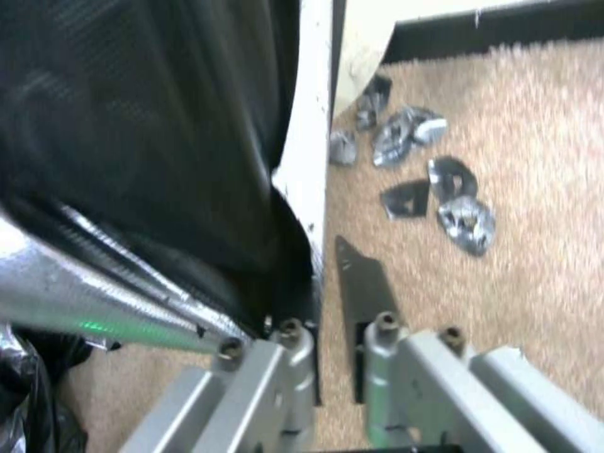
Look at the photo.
The actual distance between point <477, 299> and point <467, 199> is close to 93 millimeters.
In camera coordinates, point <442, 304> has a depth of 327 millimeters.
From the lens, point <467, 199> is about 361 millimeters away.
Measured from the camera, point <548, 318> is 291 millimeters away.
Point <445, 313> appears at a camera distance of 322 millimeters.
